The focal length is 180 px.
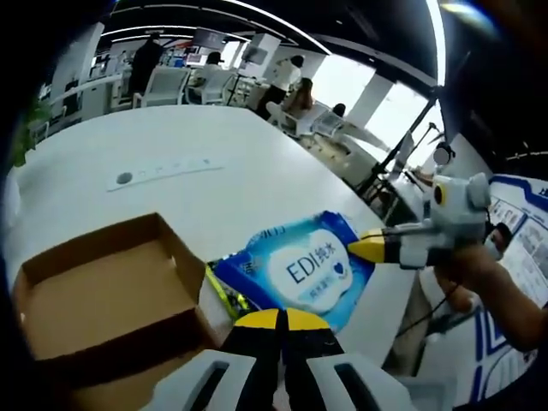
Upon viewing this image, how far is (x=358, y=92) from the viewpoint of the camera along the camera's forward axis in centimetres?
324.2

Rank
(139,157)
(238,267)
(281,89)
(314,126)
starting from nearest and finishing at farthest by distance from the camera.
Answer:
(238,267)
(139,157)
(314,126)
(281,89)

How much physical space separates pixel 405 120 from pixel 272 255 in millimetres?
4453

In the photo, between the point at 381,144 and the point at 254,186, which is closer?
the point at 254,186

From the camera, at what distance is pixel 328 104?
382.1 cm

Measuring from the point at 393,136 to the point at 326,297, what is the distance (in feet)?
14.301

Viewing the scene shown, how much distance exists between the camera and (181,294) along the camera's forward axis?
13.8 centimetres

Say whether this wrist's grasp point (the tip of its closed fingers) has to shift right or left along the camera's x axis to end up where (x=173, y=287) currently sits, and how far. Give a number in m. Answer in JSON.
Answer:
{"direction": "left", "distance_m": 0.103}

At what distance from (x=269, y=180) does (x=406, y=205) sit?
588mm

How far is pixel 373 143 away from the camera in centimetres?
349.2

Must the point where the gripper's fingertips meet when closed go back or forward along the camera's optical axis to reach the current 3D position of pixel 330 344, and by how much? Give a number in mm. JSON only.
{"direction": "back", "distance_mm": 59}

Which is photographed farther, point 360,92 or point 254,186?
point 360,92

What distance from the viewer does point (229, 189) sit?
1.251 feet

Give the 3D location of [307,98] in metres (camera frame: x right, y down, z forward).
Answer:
(0.311, -1.591, 1.884)

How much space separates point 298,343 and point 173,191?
13.91 inches

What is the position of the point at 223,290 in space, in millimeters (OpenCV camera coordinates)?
(-81, 91, 227)

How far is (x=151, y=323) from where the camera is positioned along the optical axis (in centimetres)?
10.0

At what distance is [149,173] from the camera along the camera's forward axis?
31.0 cm

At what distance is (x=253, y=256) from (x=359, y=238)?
0.466 ft

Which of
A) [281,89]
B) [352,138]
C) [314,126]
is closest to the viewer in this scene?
[352,138]

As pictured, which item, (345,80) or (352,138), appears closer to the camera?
(352,138)

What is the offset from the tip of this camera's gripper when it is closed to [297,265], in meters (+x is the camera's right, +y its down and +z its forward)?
(0.015, -0.014, 0.034)

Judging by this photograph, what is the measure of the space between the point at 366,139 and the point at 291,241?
4375mm

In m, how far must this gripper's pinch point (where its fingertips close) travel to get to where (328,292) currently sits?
0.054

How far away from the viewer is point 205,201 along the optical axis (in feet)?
1.088

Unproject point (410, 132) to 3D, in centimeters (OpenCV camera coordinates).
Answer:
(58.0, -41.9, 59.5)

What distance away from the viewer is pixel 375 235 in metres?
0.207
